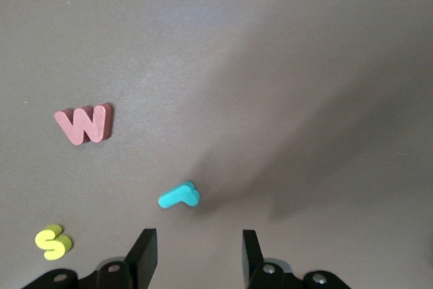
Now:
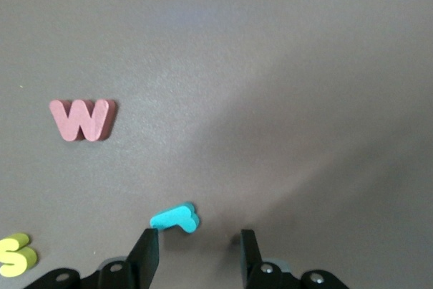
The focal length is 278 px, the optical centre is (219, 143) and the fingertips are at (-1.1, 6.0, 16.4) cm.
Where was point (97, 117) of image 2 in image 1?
[97, 121]
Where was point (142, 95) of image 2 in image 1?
[132, 96]
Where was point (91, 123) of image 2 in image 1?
[93, 127]
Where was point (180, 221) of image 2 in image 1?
[184, 198]
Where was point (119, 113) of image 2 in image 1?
[116, 114]
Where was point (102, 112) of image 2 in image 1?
[101, 117]
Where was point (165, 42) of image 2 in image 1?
[145, 45]
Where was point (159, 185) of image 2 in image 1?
[161, 170]
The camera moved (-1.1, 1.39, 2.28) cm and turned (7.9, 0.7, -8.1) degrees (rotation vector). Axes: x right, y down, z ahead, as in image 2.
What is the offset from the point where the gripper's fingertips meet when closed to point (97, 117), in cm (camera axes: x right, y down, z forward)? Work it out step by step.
Match in image 1: (97, 121)
Lens distortion: small
Without the rotation = (97, 121) rotated by (-7.9, -0.7, 8.1) degrees = (95, 142)
Shift in y = 142 - 117 = 25 px
Pixels from centre = 142 - 143 = -1 px
Depth = (focal length * move down - pixels from centre * move ahead) / shift = (278 * 1.39 - (-1) * 2.28) / 25 = (386.42 - (-2.28)) / 25 = 388.7 / 25 = 15.5 cm
Right of the camera = (x - centre x) * depth / focal length = (97 - 219) * 15.5 / 278 = -6.8 cm
Down from the camera = (y - centre y) * depth / focal length = (117 - 143) * 15.5 / 278 = -1.4 cm
From the fingertips = (right, down, depth) - fingertips = (-6.8, -1.4, 15.5) - (-1.1, 6.0, 16.4) = (-5.7, -7.4, -0.9) cm
Would the fingertips close on that exact spot? no
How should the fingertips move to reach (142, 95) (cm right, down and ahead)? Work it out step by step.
Match in image 1: (132, 96)
Lens distortion: small
Without the rotation = (132, 96) rotated by (-7.9, -0.7, 8.1) degrees = (134, 123)
Shift in y = 123 - 95 = 28 px
Pixels from centre = 123 - 143 = -20 px
Depth = (focal length * move down - pixels from centre * move ahead) / shift = (278 * 1.39 - (-20) * 2.28) / 28 = (386.42 - (-45.6)) / 28 = 432.02 / 28 = 15.4 cm
Right of the camera = (x - centre x) * depth / focal length = (142 - 219) * 15.4 / 278 = -4.3 cm
Down from the camera = (y - centre y) * depth / focal length = (95 - 143) * 15.4 / 278 = -2.7 cm
From the fingertips = (right, down, depth) - fingertips = (-4.3, -2.7, 15.4) - (-1.1, 6.0, 16.4) = (-3.2, -8.7, -1.0) cm
Would the fingertips close on that exact spot? no
